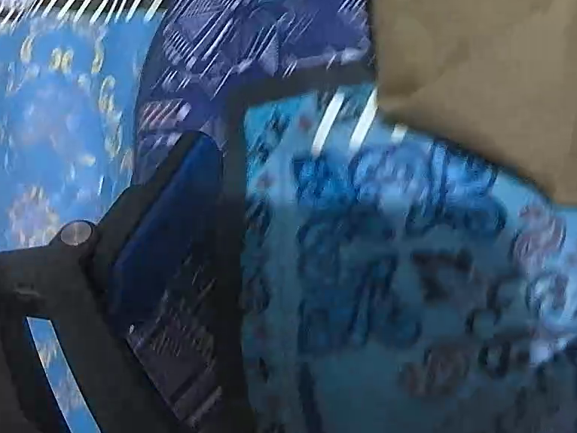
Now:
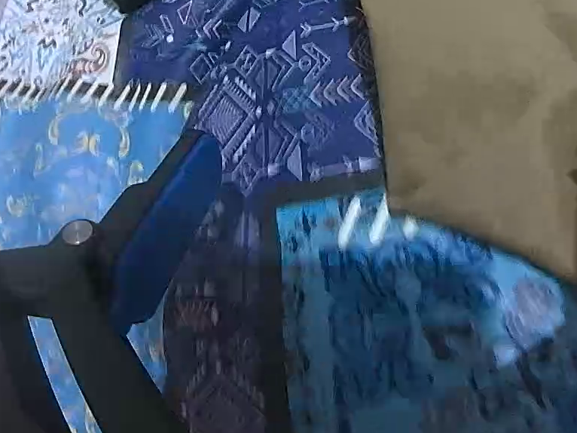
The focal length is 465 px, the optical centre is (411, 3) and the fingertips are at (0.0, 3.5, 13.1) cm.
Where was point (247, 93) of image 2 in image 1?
out of view
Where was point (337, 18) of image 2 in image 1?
out of view
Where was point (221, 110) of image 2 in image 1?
[196, 7]
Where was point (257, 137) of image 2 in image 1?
[231, 32]
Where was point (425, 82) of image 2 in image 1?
out of view
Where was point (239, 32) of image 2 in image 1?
out of view
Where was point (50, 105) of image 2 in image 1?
[26, 23]
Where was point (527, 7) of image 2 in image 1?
out of view
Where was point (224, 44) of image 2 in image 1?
out of view
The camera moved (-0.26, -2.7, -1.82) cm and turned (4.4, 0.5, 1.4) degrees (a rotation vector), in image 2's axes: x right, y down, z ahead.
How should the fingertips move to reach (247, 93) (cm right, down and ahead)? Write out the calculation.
Same point in image 1: out of view, so can't triangulate
Depth by eye ≈ 17.0 cm
Right of the camera ≈ -6.4 cm
Down from the camera ≈ 3.5 cm
From the fingertips = (right, down, depth) - fingertips = (-6.4, 3.5, 17.0) - (0.0, 3.5, 13.1) = (-6.4, 0.0, 3.9) cm
If I closed now, would that point be between the fingertips? no
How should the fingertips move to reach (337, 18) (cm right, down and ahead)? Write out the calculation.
Same point in image 1: out of view, so can't triangulate
Depth by eye ≈ 17.8 cm
Right of the camera = (x - centre x) · depth / focal length = (337 - 411) · 17.8 / 465 = -2.8 cm
Down from the camera = (y - centre y) · depth / focal length = (18 - 3) · 17.8 / 465 = 0.6 cm
From the fingertips = (right, down, depth) - fingertips = (-2.8, 0.6, 17.8) - (0.0, 3.5, 13.1) = (-2.8, -2.9, 4.7) cm
If I closed now, would that point be between the fingertips? no
